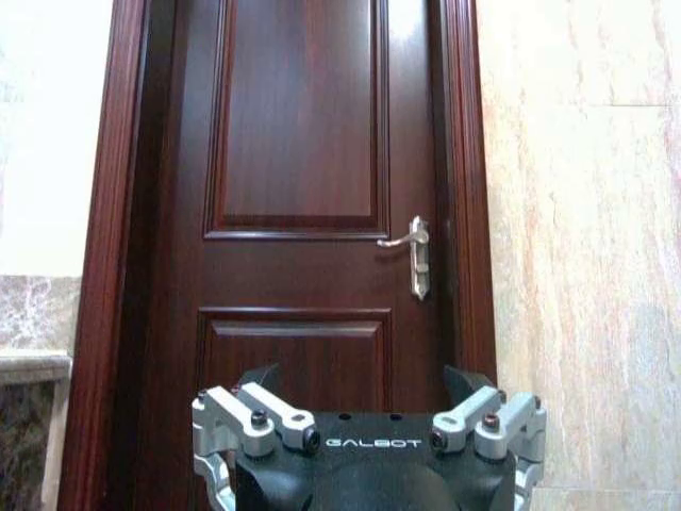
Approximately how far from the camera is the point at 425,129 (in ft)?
2.791

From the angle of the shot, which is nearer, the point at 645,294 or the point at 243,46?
the point at 645,294

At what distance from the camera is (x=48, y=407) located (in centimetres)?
61.2

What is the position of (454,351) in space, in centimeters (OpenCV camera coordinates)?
(22.0, 14.3, 69.3)

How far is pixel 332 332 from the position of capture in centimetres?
77.4

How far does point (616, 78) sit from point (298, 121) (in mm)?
725

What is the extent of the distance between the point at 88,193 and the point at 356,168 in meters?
0.583

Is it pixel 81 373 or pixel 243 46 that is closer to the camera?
pixel 81 373

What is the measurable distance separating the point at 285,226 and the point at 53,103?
53.6 cm

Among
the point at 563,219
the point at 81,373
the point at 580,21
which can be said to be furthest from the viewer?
the point at 580,21

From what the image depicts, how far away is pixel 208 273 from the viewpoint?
0.793m

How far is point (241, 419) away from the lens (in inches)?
5.50

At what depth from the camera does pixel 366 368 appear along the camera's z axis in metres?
0.764

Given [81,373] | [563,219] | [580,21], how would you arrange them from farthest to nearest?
[580,21]
[563,219]
[81,373]

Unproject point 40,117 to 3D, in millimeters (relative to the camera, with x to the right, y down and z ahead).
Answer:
(-658, -225, 745)

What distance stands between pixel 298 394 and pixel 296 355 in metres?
0.064

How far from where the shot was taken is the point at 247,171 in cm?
83.6

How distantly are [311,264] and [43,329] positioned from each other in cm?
53.7

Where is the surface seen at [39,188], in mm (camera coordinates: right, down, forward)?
(-638, -106, 718)

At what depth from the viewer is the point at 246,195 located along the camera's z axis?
827 mm

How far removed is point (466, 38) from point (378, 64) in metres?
0.219

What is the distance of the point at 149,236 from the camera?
0.780 m

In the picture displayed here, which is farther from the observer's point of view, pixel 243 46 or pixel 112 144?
pixel 243 46
